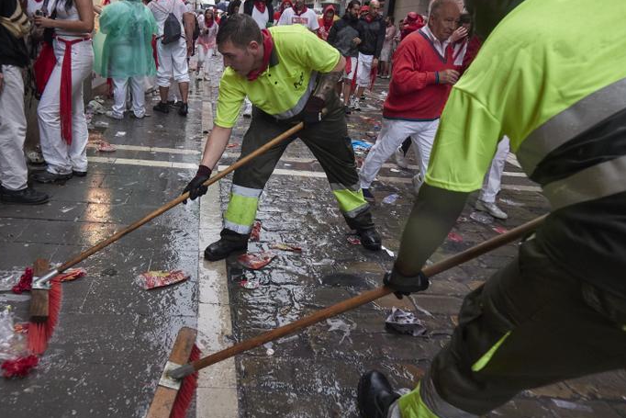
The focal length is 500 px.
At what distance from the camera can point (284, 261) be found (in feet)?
12.7

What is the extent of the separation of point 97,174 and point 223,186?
1.39 metres

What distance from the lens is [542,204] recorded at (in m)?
6.08

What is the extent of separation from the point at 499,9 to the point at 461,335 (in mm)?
1091

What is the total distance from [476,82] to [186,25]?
8.61 m

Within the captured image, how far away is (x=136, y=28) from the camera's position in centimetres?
749

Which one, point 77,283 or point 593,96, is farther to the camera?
point 77,283

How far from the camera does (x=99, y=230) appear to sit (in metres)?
3.88

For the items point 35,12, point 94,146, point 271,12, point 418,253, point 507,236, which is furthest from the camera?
point 271,12

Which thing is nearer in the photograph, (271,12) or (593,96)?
(593,96)

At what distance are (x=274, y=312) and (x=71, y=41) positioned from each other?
3326mm

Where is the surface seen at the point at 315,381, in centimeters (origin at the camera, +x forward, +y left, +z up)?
(255, 0, -86)

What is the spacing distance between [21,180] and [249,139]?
7.01ft

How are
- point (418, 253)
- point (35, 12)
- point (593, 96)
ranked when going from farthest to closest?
point (35, 12) > point (418, 253) > point (593, 96)

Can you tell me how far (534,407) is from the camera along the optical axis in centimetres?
261

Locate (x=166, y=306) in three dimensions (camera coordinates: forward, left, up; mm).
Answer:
(3013, 902, -594)

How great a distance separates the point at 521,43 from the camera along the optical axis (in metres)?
1.38

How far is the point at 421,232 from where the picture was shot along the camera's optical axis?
1653 millimetres

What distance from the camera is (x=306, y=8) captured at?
1073cm

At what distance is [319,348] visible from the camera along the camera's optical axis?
2.83 m

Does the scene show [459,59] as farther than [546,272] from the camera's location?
Yes

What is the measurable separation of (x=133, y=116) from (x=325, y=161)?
5.63 meters

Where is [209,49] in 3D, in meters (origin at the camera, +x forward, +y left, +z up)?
(13.05, 2.76, 4.22)
